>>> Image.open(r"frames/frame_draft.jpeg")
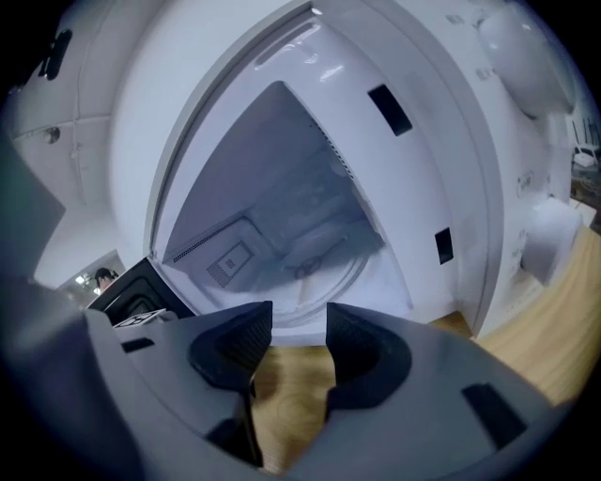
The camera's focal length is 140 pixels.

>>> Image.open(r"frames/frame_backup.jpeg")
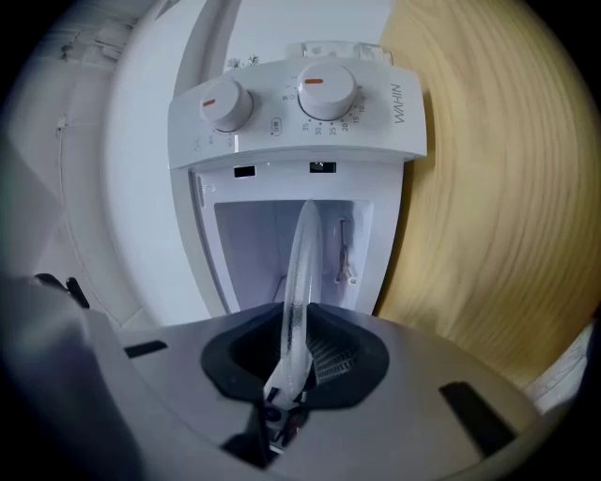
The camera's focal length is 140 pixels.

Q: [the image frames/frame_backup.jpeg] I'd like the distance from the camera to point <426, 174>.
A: 9.9 cm
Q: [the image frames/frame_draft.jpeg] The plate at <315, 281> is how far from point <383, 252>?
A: 11.1 cm
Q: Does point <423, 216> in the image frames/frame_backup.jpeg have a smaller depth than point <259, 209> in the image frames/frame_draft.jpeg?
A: yes
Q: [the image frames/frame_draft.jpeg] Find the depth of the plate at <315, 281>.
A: 21.9 cm
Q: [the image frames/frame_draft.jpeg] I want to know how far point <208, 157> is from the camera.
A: 7.6 cm
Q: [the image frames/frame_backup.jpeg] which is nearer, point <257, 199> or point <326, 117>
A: point <326, 117>
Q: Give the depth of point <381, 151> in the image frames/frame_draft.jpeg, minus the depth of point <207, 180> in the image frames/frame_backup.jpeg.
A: -8.7 cm
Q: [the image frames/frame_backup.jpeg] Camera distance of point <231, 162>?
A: 11.8 cm
